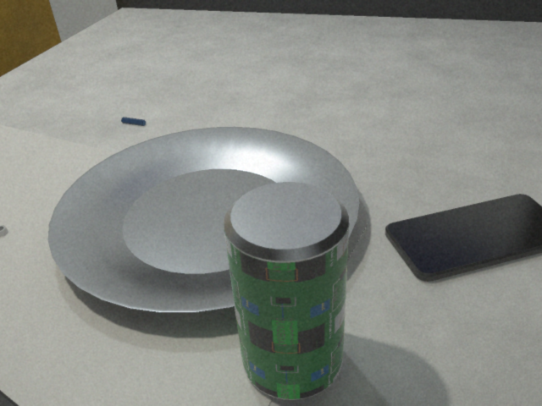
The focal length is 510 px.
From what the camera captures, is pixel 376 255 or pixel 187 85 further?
pixel 187 85

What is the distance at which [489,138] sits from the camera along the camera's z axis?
561 millimetres

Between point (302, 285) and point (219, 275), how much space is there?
156 millimetres

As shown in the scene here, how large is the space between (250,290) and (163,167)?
29.3 cm

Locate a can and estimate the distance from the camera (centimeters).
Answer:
(289, 286), 25.4 centimeters

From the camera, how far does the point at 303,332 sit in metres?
0.275

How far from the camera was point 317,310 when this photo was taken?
0.883ft

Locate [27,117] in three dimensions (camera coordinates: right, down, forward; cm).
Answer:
(-31.3, -11.0, 66.5)

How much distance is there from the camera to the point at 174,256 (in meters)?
0.423

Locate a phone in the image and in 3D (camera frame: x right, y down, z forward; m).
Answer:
(477,236), at (0.169, 0.028, 0.418)

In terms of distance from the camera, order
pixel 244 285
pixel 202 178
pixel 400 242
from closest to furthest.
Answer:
pixel 244 285 < pixel 400 242 < pixel 202 178

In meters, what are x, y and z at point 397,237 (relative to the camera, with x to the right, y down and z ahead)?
(0.105, 0.028, 0.423)

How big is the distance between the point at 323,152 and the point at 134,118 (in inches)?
10.08

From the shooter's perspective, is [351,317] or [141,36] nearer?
[351,317]

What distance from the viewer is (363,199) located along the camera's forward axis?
18.98 inches

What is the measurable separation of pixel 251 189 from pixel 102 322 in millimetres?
189

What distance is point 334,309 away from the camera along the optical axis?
0.916ft

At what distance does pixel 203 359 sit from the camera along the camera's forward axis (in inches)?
13.52

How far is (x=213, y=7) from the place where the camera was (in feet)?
3.324

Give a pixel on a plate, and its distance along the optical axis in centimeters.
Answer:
(176, 213), 47.1 centimeters
